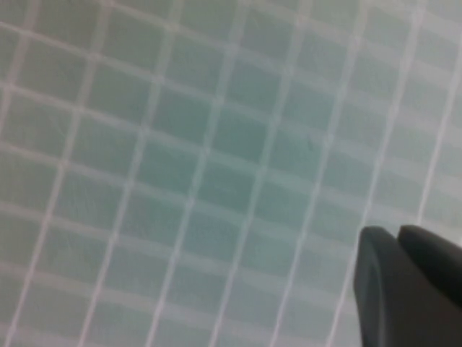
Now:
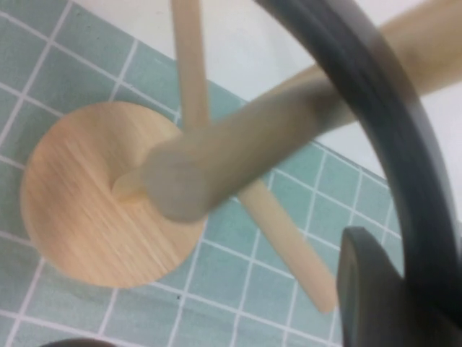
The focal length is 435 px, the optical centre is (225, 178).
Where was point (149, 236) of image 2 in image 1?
out of view
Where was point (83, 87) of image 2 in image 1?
out of view
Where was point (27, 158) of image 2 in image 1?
out of view
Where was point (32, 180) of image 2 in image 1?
out of view
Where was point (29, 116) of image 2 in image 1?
out of view
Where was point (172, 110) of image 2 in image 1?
out of view
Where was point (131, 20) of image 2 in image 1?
out of view
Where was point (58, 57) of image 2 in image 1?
out of view
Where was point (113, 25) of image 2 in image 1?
out of view
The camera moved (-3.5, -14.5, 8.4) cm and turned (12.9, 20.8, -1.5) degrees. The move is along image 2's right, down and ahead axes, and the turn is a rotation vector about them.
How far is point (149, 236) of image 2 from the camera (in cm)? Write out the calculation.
In image 1: out of view, so can't triangulate
Depth ~ 29.0 cm
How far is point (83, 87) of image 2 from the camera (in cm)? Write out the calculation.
In image 1: out of view, so can't triangulate
Depth ~ 30.7 cm
